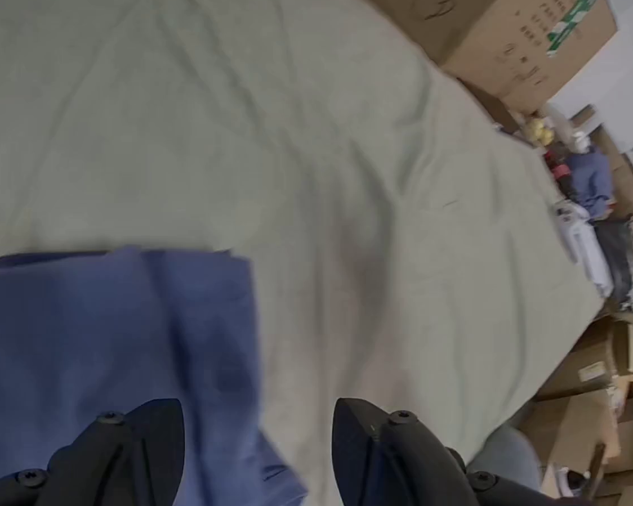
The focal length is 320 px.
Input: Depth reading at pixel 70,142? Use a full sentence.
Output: Measured from the camera, pixel 70,142 is 17.7cm away.
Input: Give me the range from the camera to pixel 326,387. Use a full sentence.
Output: Looking through the camera, pixel 326,387 is about 19.6cm away.
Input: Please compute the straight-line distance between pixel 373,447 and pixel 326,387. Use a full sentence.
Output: Measured in 3D, the distance from pixel 373,447 to pixel 326,387 is 11.8cm.
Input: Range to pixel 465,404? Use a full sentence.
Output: Pixel 465,404 sits 25.1cm from the camera.
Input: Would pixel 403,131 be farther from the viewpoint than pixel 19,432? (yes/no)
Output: Yes.
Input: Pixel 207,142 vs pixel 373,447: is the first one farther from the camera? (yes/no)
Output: Yes.
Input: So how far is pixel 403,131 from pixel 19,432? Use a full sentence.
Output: distance from pixel 403,131 to pixel 19,432 is roughly 44.4cm
